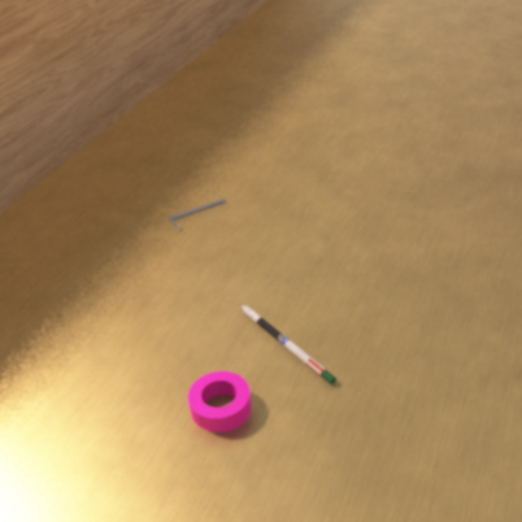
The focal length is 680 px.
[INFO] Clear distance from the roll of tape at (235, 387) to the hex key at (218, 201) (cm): 26.1 cm
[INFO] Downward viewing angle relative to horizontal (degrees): 38°
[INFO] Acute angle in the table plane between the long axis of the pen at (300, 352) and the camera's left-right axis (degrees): 52°
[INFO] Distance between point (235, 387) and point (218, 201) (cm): 33.2 cm
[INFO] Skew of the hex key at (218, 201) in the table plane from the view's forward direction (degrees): 64°
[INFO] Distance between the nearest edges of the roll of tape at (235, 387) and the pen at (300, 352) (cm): 6.3 cm
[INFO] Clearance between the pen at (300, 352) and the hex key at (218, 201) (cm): 16.6 cm
